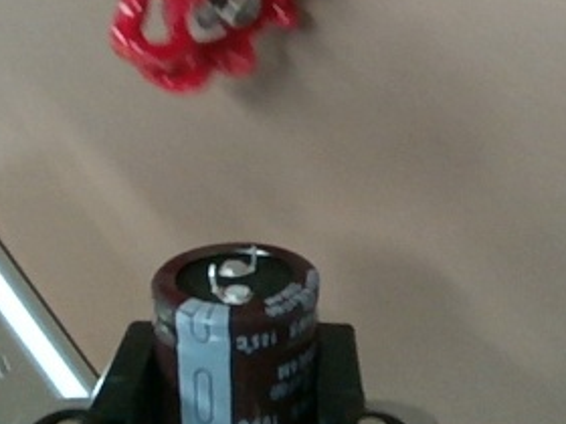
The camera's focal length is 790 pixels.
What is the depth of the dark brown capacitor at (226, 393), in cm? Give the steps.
Actual span ≈ 2.6 cm
Opposite edges: (165, 394), (315, 392)
Span in the image = √((315 − 165)² + (394 − 392)²) = 150 px
Depth = focal length × actual span ÷ span in the image = 790 × 2.6 ÷ 150 = 13.7 cm
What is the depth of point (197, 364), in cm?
13.1
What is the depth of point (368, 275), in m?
0.204
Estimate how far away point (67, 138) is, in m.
0.229
